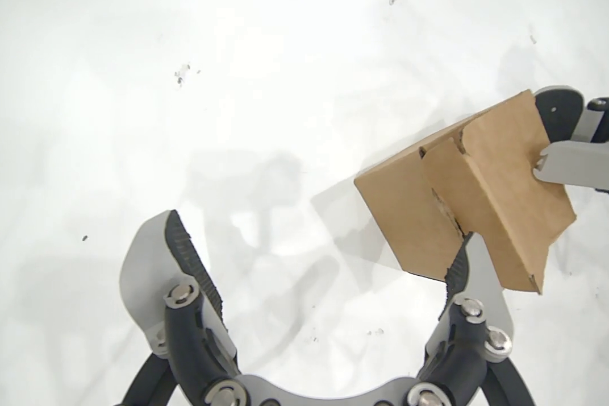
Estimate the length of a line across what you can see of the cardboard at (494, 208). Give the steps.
Physical size ≈ 10.3 cm
Edges: (395, 255), (550, 183)
Size in pixels = sqrt((550 - 395)^2 + (255 - 183)^2) = 171 px
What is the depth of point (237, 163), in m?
0.177
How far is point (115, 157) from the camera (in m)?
0.157
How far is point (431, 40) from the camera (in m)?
0.223
